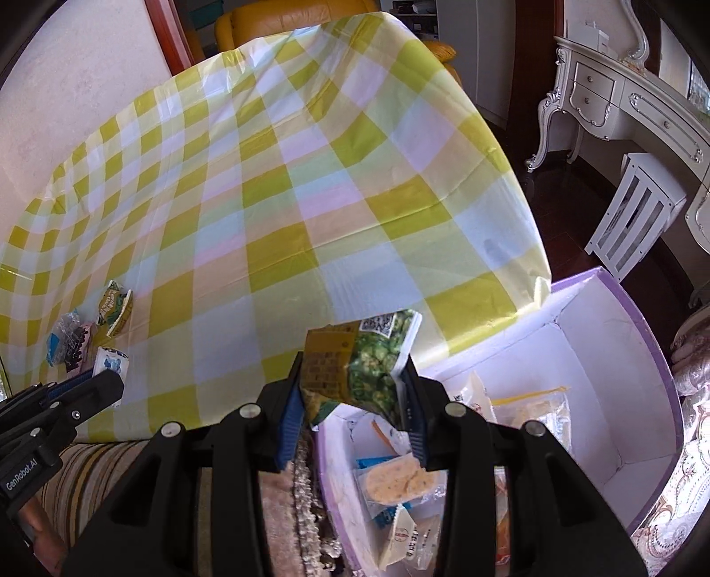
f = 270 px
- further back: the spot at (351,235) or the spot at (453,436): the spot at (351,235)
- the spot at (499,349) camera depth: 26.9 centimetres
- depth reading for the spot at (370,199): 23.0 centimetres
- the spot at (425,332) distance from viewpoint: 16.2 centimetres
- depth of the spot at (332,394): 9.2 centimetres
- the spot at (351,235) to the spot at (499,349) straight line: 20.5 centimetres
